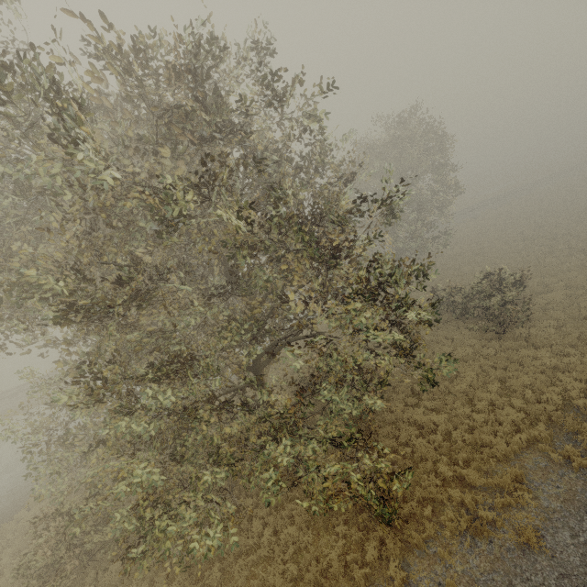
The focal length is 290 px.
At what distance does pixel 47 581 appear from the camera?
10.2m

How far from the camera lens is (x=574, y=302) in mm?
17812

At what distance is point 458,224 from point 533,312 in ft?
83.6

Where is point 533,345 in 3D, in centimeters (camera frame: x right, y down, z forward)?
(1290, 279, 1579)

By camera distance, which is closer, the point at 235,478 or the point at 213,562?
the point at 235,478

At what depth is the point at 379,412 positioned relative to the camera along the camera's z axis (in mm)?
14242

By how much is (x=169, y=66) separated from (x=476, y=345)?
18072 mm

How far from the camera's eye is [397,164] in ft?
74.6

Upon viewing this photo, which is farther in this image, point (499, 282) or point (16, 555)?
point (499, 282)

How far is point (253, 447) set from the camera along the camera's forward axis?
9328mm

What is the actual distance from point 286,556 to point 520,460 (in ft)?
29.2

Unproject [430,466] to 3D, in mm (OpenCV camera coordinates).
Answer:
(5150, 6493, 11023)

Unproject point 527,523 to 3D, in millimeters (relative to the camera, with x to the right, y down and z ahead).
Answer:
(7061, 6923, 8844)

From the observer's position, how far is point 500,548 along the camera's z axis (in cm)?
848

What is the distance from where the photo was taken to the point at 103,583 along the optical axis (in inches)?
402

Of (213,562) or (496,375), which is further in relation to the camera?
(496,375)

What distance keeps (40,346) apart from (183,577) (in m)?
9.19

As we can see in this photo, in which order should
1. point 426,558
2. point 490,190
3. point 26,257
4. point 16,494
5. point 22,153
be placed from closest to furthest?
point 22,153
point 26,257
point 426,558
point 16,494
point 490,190

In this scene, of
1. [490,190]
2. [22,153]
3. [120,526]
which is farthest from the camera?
[490,190]

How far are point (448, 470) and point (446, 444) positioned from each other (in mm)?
1538
